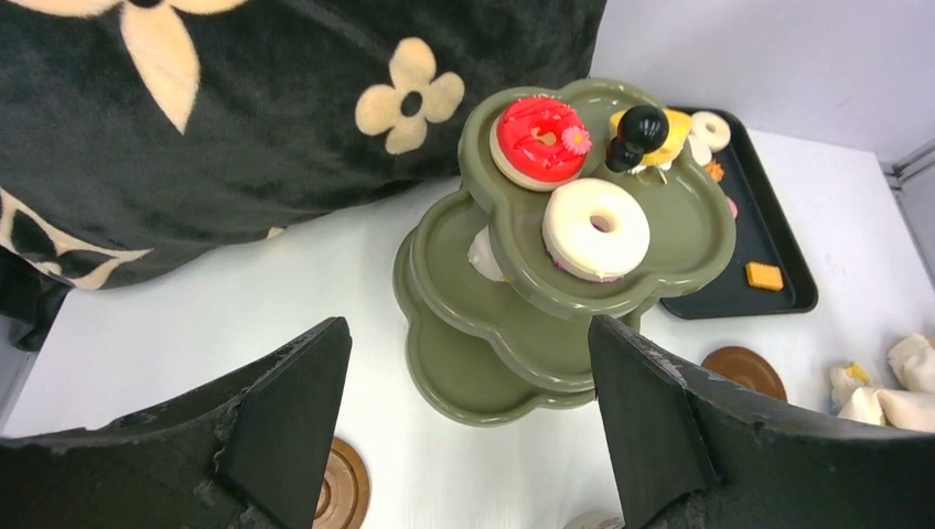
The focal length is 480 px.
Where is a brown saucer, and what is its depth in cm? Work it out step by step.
Location: (734, 363)
Endpoints: (712, 353), (782, 383)
Apparent span = sqrt((782 - 712)**2 + (383 - 353)**2) = 76 px
Actual span ~ 9.1 cm
Distance from the camera = focal length * actual span / apparent span = 480 * 9.1 / 76 = 57.5 cm
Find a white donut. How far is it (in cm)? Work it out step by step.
Location: (595, 225)
Endpoints: (545, 213), (647, 248)
Apparent span = sqrt((647 - 545)**2 + (248 - 213)**2) = 108 px
Actual span ~ 6.7 cm
Distance from the camera = focal length * actual span / apparent span = 480 * 6.7 / 108 = 29.8 cm
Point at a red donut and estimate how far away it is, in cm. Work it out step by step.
Location: (540, 140)
Endpoints: (500, 116), (579, 170)
Apparent span = sqrt((579 - 500)**2 + (170 - 116)**2) = 96 px
Actual span ~ 6.4 cm
Distance from the camera = focal length * actual span / apparent span = 480 * 6.4 / 96 = 32.0 cm
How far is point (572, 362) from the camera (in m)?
0.394
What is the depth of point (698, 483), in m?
0.077
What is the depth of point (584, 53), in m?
0.511
